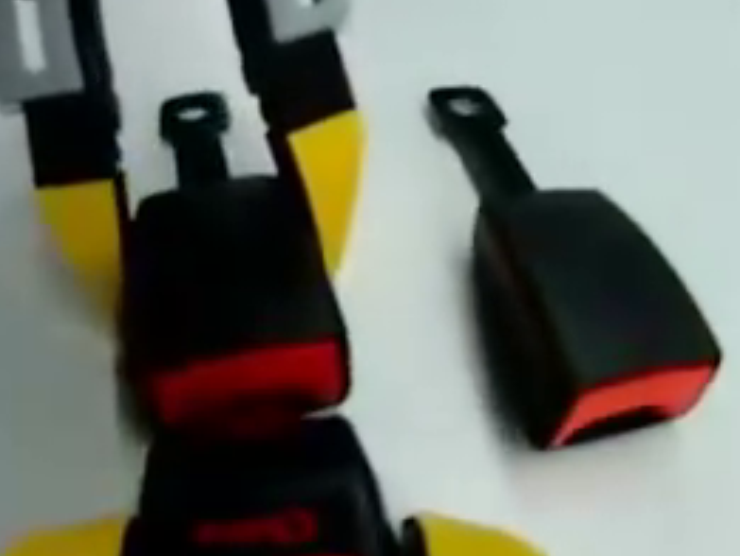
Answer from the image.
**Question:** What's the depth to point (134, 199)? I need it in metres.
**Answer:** 0.195

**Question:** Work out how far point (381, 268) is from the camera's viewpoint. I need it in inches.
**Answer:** 7.1

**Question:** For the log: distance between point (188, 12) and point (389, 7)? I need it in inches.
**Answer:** 4.4

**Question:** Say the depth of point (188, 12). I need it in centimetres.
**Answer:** 30.2

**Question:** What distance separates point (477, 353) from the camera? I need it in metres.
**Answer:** 0.163

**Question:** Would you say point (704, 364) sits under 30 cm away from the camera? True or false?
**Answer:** True

